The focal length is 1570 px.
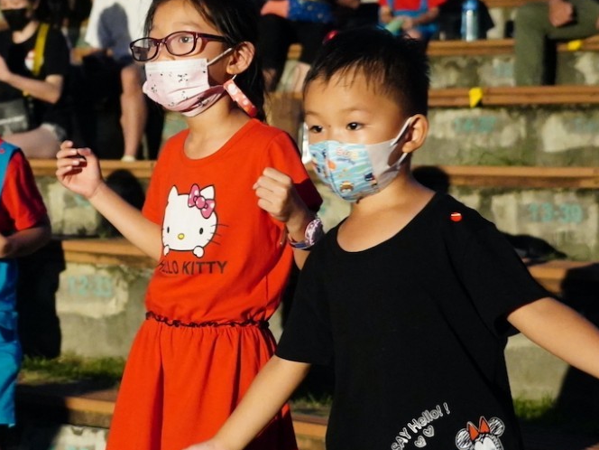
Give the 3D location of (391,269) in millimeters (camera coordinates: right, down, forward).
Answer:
(190, 93, 3336)

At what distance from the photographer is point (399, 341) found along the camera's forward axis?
3.31 meters

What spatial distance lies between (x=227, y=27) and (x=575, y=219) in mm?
3344

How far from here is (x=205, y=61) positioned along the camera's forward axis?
412cm

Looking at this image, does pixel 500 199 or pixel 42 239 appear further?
pixel 500 199

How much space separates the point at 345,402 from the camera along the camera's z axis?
134 inches

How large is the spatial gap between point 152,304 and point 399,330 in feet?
3.60

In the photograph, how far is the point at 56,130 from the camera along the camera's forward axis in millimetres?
9239

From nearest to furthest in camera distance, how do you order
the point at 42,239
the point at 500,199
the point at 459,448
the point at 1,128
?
the point at 459,448, the point at 42,239, the point at 500,199, the point at 1,128

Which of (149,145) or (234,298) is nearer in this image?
(234,298)

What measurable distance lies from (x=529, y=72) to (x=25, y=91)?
3.02m

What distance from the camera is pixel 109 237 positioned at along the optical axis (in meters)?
8.24

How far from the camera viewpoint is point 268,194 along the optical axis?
373 centimetres

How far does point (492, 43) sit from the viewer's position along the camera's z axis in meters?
9.81

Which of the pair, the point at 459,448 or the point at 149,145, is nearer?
the point at 459,448

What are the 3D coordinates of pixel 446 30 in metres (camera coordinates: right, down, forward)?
(1.03, -1.37, 11.12)

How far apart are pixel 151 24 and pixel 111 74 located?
5675 mm

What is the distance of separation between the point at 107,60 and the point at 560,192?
3.77 metres

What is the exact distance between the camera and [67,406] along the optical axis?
615 centimetres

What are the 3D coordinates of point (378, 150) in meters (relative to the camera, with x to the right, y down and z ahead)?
(0.17, -0.16, 3.35)

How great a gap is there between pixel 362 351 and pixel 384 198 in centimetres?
34

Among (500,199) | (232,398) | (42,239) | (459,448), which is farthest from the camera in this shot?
(500,199)

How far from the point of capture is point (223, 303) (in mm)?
4088
